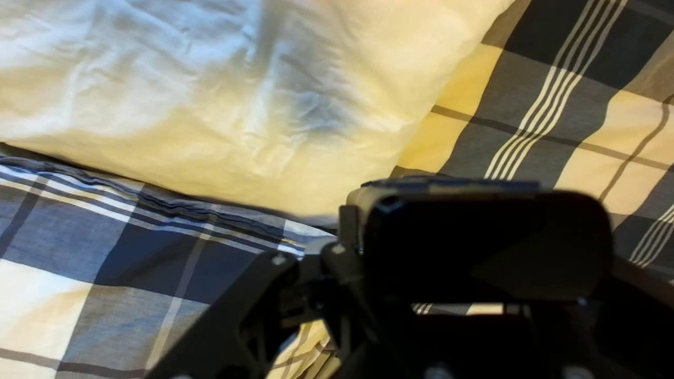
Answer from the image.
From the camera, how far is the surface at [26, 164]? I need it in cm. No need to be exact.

32 centimetres.

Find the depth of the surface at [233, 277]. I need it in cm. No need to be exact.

39 centimetres.

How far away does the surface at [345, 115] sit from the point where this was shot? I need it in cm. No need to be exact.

36 centimetres.

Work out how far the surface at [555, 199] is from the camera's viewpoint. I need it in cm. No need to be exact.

8 centimetres.

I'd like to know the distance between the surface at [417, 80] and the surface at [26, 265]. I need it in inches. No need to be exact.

15 inches.

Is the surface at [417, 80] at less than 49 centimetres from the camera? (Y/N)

Y.

